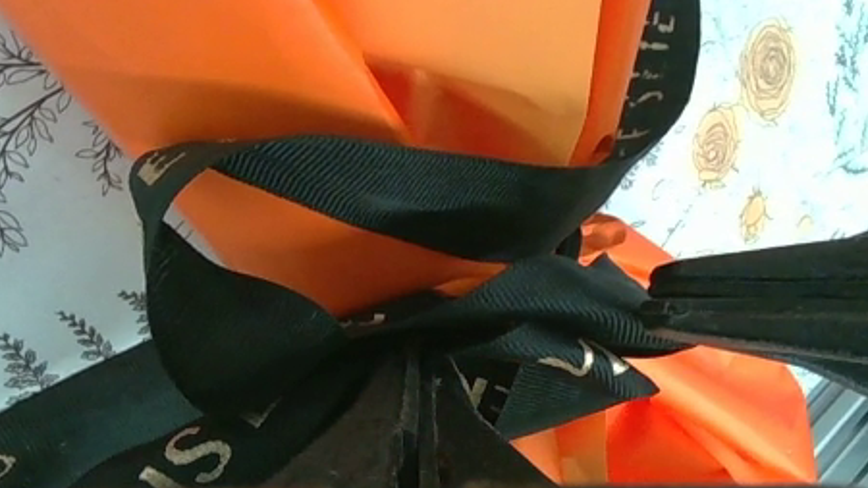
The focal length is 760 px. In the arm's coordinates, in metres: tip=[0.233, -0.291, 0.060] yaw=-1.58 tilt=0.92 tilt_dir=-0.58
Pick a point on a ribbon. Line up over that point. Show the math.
Ribbon: at (382, 188)
Where the gripper would land: (419, 362)
Gap right in the image ≈ -0.021 m
Gap up in the image ≈ 0.035 m
Image right, in the arm's axes = (cos(yaw), sin(yaw)) = (cos(-1.58), sin(-1.58)) = (-0.009, -1.000)
Image up, in the arm's axes = (-sin(yaw), cos(yaw)) = (1.000, -0.009)
Move = gap right * image right + gap up * image up = -0.021 * (-0.009, -1.000) + 0.035 * (1.000, -0.009) = (0.035, 0.021) m
Target = tip + move = (0.233, -0.291) + (0.035, 0.021) = (0.268, -0.270) m
Distance to move = sqrt(0.035^2 + 0.021^2) = 0.041 m
Lined up before moving (within 0.02 m)? 0.041 >= 0.02, so no
